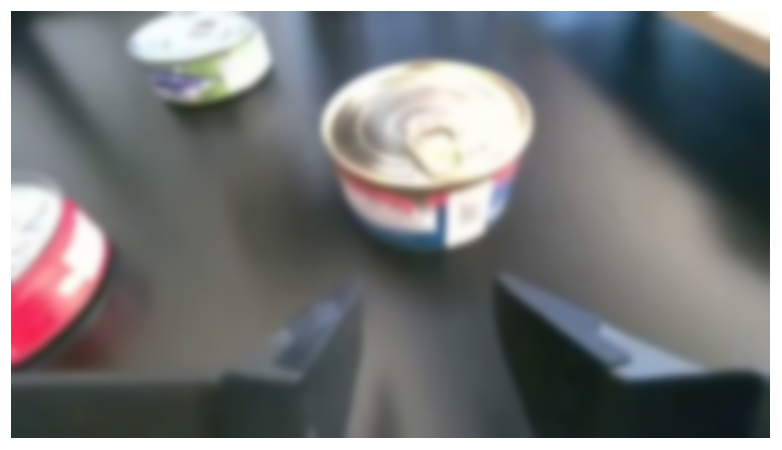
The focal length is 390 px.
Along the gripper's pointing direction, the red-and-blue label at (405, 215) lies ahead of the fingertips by 4.6 centimeters.
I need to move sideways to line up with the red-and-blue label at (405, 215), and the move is 0.7 centimeters left.
